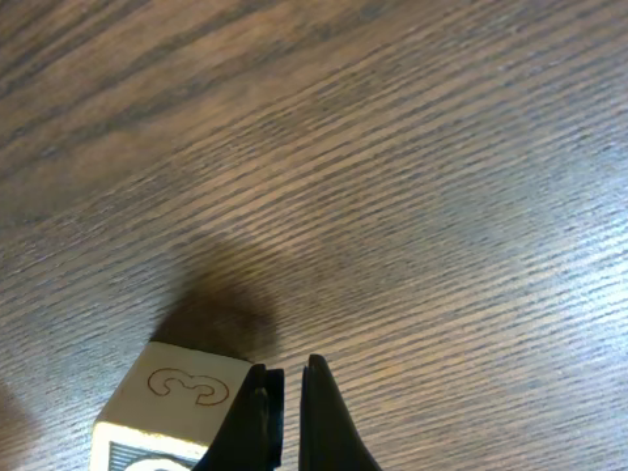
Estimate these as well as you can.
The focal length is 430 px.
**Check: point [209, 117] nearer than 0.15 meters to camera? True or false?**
True.

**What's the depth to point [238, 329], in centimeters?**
10.7 centimeters.

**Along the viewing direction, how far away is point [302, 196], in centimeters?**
9.6 centimeters.

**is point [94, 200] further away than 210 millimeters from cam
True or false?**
False.

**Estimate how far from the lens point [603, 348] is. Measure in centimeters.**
10.6 centimeters.

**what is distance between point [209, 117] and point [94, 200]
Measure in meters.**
0.035 meters.

